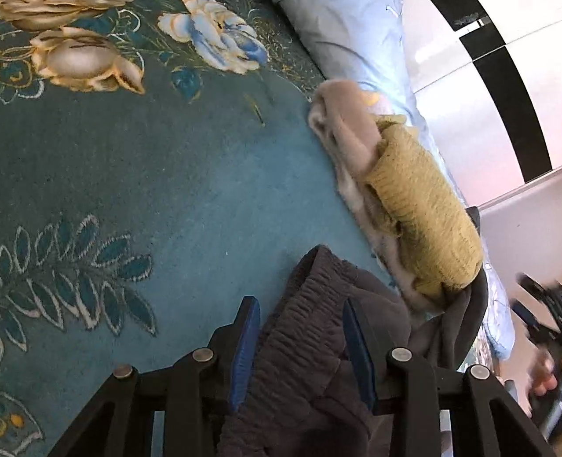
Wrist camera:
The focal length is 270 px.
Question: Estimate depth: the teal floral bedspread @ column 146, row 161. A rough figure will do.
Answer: 175mm.

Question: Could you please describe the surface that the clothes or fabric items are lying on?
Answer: They are lying on a dark teal fabric cover decorated with flowers and leaves.

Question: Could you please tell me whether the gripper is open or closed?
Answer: It is open.

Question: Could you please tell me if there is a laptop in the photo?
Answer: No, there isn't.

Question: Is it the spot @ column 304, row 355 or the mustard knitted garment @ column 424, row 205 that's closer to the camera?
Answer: The spot @ column 304, row 355.

